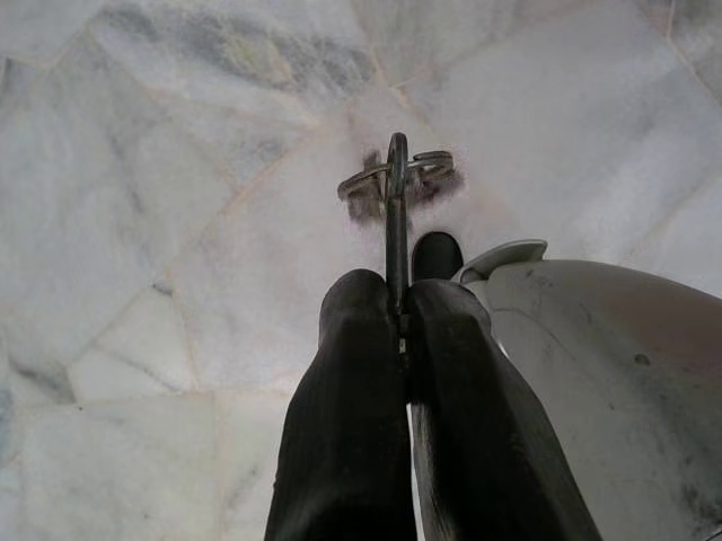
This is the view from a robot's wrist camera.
### For pixel 578,337 and pixel 43,260, whose distance to the camera is larger?
Pixel 43,260

### Please give distance of pixel 15,92 from pixel 76,201. A rough figure will do.
176 mm

### What's the z-distance of pixel 323,210 from the camera? A rough figure will do.
629 mm

### Find out if pixel 593,70 is farther than 260 mm from the camera
Answer yes or no.
Yes

### does pixel 15,92 exceed 1600 mm in distance from the camera
Answer yes or no.
No

### Where along the depth axis is pixel 76,201, counting from the camera? A rough figure will do.
665 mm

### Depth estimate for pixel 29,144, please. A rough figure will do.
663 mm

